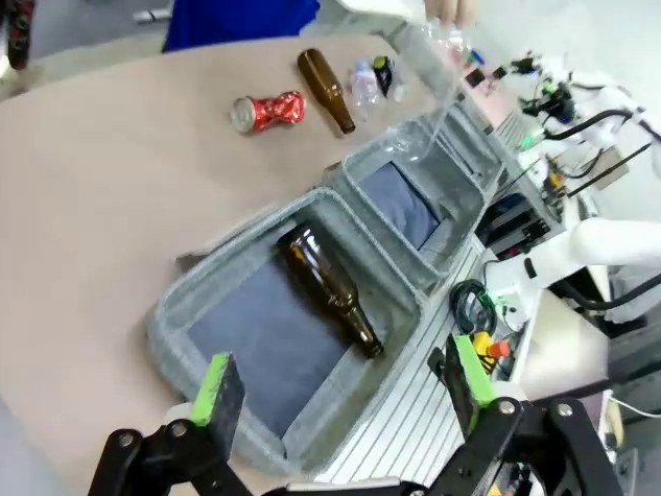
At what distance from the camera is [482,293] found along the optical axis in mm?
950

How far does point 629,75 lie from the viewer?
196.5 centimetres

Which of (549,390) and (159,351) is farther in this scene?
(549,390)

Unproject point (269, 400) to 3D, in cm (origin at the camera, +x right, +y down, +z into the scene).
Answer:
(-6.7, 16.8, 39.3)

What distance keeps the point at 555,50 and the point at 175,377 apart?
3.11 metres

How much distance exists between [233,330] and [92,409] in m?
0.18

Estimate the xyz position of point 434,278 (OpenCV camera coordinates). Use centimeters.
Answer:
(14.3, 4.1, 50.6)

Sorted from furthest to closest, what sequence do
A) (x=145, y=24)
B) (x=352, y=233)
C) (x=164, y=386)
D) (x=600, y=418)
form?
1. (x=145, y=24)
2. (x=600, y=418)
3. (x=352, y=233)
4. (x=164, y=386)

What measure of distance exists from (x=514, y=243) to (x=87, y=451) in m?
2.19

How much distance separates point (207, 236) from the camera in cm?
43.6

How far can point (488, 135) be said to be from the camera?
174.8cm

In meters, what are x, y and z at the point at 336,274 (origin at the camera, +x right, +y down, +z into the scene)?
(0.008, 0.032, 0.467)

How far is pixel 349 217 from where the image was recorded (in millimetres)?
487

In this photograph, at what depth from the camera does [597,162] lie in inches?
83.07

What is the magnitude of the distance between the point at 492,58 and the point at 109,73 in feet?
9.66

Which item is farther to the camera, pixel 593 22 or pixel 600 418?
pixel 593 22

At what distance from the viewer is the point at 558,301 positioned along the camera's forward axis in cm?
110.9

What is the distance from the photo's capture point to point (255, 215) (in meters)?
0.49

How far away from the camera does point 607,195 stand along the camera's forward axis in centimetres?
257.0

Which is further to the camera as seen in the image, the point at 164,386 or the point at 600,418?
the point at 600,418

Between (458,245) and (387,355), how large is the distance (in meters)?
0.24

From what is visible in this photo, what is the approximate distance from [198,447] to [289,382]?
1.133ft

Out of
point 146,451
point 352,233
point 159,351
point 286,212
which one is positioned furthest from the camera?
point 352,233
